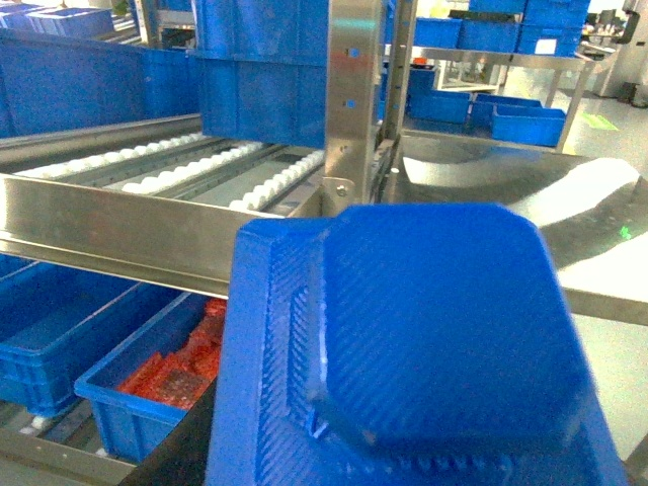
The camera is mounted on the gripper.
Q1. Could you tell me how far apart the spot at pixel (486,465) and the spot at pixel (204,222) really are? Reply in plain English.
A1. The direct distance between the spot at pixel (486,465) and the spot at pixel (204,222) works out to 0.38 meters.

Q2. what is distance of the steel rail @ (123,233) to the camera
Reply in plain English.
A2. Along the camera's viewing axis, the steel rail @ (123,233) is 0.43 meters out.

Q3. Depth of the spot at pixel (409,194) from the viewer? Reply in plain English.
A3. From the viewpoint of this photo, the spot at pixel (409,194) is 0.77 meters away.

